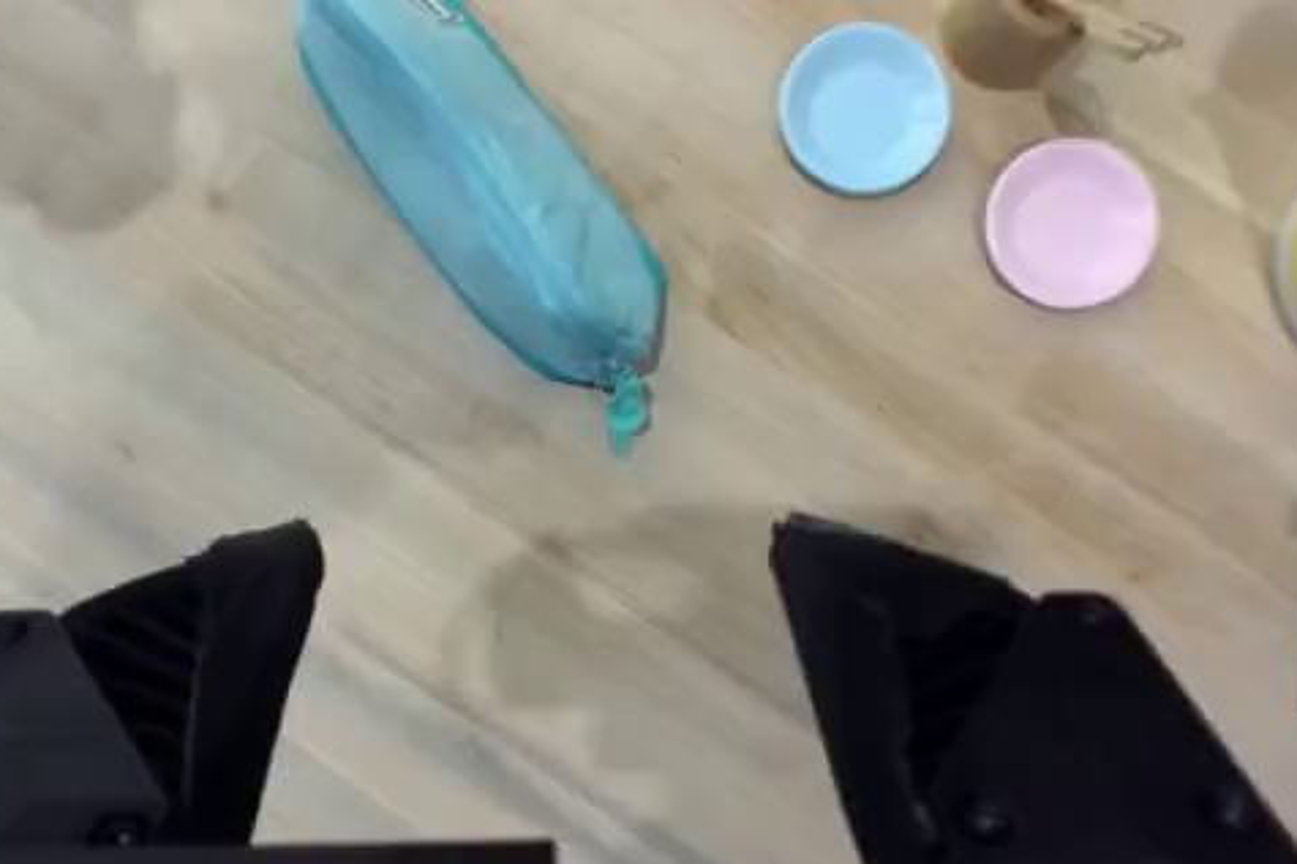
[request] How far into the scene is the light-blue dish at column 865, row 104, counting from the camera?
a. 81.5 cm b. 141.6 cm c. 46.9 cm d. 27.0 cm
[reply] c.
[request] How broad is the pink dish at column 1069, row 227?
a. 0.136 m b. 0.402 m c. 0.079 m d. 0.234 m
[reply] c.
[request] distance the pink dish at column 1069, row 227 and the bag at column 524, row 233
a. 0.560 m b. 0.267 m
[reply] b.
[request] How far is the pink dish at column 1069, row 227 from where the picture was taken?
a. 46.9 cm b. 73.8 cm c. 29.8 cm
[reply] a.
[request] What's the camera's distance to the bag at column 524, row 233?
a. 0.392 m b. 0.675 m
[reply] a.
